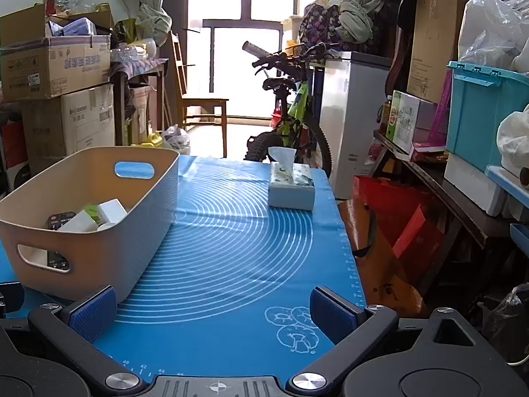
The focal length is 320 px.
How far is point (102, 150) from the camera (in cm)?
57.3
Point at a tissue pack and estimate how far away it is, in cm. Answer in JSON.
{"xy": [291, 192], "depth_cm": 60.6}
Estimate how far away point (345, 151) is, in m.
1.62
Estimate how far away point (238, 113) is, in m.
3.44
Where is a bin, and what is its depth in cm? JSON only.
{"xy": [482, 104], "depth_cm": 57.4}
